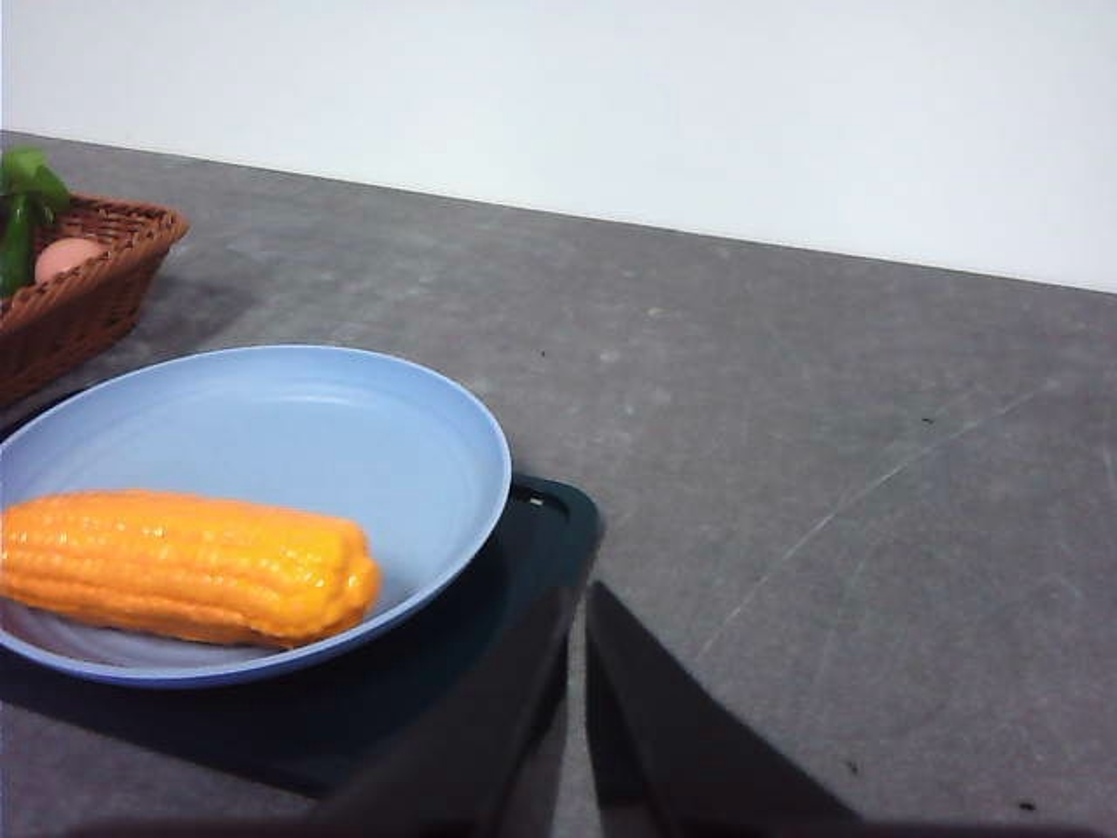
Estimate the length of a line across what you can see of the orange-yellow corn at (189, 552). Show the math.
Physical size: about 4.6 cm
Endpoints: (181, 639), (195, 496)
Size in pixels = sqrt((195 - 181)^2 + (639 - 496)^2) = 144 px
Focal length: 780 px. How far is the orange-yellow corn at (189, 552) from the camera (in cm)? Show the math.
Depth = focal length * physical size / size in pixels = 780 * 4.6 / 144 = 24.9 cm
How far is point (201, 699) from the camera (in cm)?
24.7
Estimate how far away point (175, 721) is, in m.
0.24
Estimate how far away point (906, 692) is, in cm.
28.1
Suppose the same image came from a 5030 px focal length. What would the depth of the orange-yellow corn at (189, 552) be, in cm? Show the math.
Depth = focal length * physical size / size in pixels = 5030 * 4.6 / 144 = 160.7 cm
